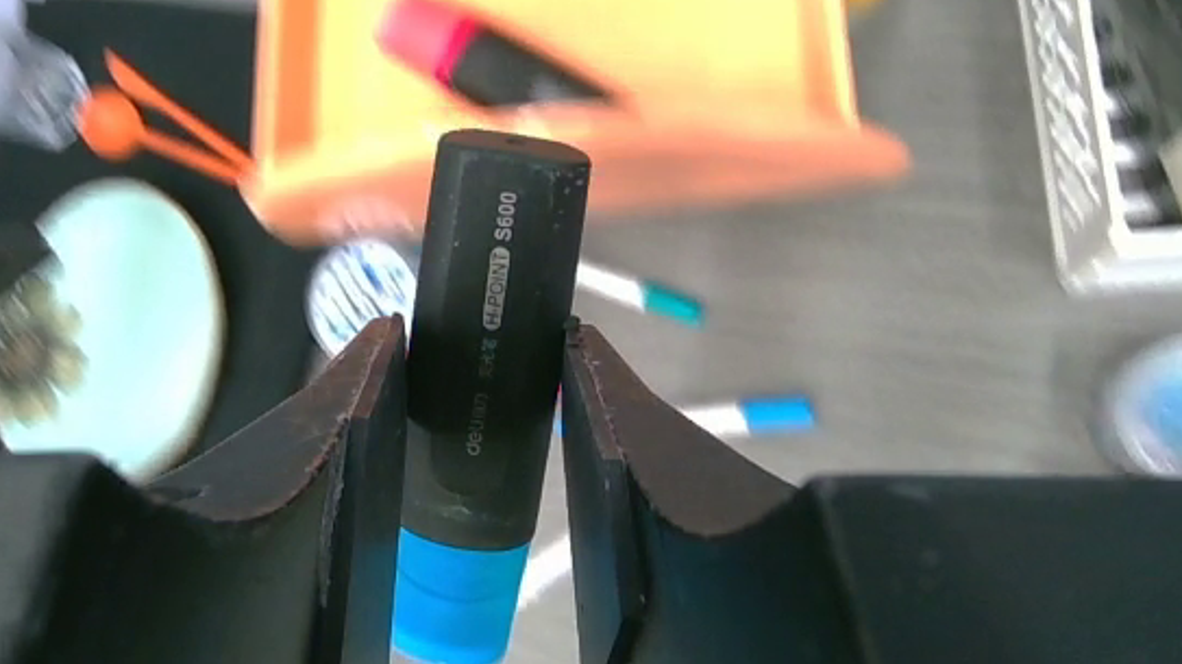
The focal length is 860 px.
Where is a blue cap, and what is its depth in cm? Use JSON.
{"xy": [453, 593], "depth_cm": 15.0}
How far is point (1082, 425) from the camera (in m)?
0.353
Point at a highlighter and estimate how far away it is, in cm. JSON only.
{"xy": [508, 197], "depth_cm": 13.2}
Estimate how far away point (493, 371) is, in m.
0.138
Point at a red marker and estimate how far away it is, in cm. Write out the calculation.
Location: (425, 33)
Edges: (475, 100), (509, 37)
Size in the image = sqrt((509 - 475)**2 + (100 - 37)**2) = 72 px
Actual size ~ 2.3 cm
Distance from the camera = focal length * actual size / size in the image = 860 * 2.3 / 72 = 27.5 cm
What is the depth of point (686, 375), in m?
0.420
